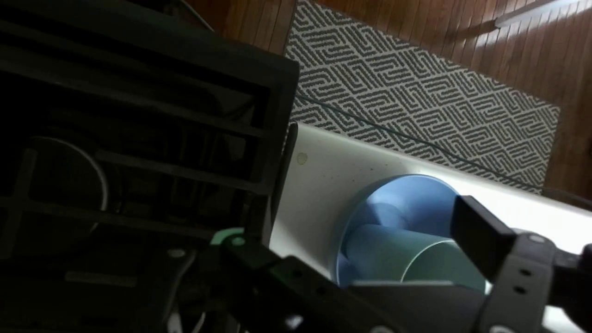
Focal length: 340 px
Q1. Is it the case that the surface at (380,200) lies farther from the camera than the patterned rug at (416,101)?
A1. no

Q2. When you look at this photo, can you tell me which of the two, the surface at (554,318) or the wooden floor at (523,41), is positioned farther away from the camera that took it?
A2. the wooden floor at (523,41)

Q3. For this image, determine the depth of the surface at (541,188). Round it.
A3. 6 feet

Q4. Say the depth of the surface at (441,85). Round it.
A4. 5 feet

Q5. Checking: how far is the surface at (355,129) from the patterned rug at (416,101)? Round it.
A5. 1 foot

Q6. Which is nearer to us in this shot, the surface at (151,38) or the surface at (349,30)?
A6. the surface at (151,38)

